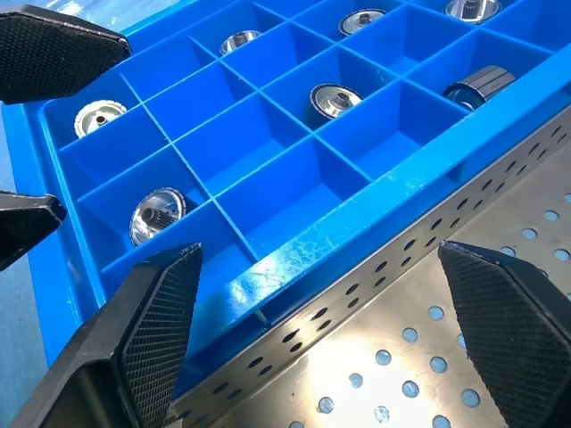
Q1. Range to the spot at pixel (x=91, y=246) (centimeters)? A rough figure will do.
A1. About 16 centimeters.

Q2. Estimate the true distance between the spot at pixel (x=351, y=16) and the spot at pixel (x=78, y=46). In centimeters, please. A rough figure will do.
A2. About 20 centimeters.

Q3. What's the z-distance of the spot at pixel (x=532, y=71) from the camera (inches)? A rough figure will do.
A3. About 6 inches.

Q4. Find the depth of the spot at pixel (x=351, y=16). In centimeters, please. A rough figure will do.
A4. About 24 centimeters.

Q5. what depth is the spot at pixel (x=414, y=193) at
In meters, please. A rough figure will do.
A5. About 0.12 meters.

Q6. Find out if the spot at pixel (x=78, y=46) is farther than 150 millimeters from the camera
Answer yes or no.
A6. No.

